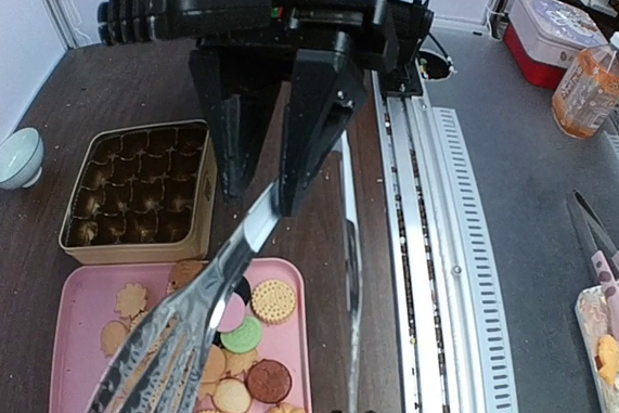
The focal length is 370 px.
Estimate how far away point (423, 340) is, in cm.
37.8
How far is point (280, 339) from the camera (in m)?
0.365
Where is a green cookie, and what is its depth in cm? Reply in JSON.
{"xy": [242, 340], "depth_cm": 34.4}
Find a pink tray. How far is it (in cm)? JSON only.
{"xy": [90, 289], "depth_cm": 36.7}
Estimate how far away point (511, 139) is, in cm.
52.9
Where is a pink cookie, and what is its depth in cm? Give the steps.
Position in the image: (234, 319)
Edge pixels: (227, 332), (241, 297)
Size in pixels = √((241 − 227)² + (332 − 297)²) = 38 px
True size ≈ 3.8 cm
Depth = focal length × true size ÷ size in pixels = 370 × 3.8 ÷ 38 = 37.0 cm
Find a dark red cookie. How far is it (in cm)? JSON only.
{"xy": [268, 379], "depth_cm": 33.0}
